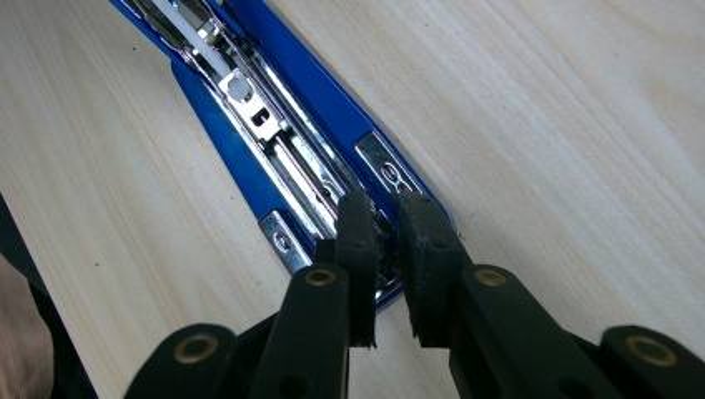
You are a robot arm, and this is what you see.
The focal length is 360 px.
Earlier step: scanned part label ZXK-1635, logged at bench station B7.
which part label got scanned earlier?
The scanned part label was ZXK-1635.
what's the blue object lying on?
a pale wood-grain surface
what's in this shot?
A robot gripper is positioned over the end of an opened blue stapler with its metal insides showing, on a light wood-grain surface.
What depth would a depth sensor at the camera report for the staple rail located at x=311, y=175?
0.136 meters
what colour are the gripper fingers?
The gripper fingers are black.
